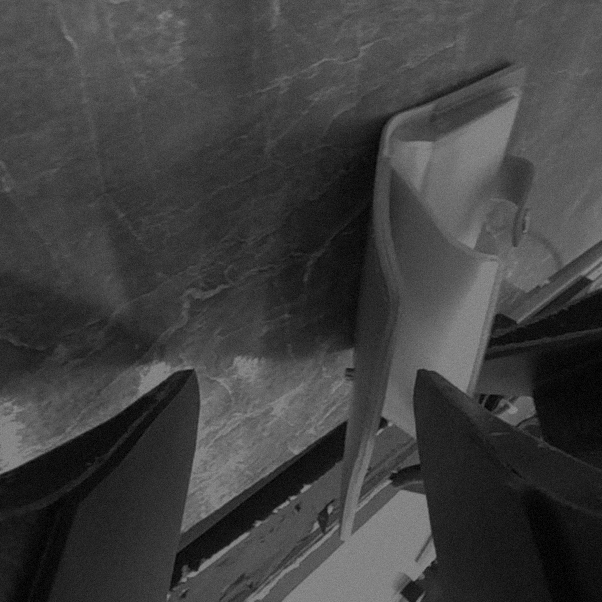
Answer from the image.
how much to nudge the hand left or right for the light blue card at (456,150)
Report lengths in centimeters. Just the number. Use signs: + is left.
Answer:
-4.9
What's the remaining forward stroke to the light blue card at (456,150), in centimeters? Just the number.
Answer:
7.7
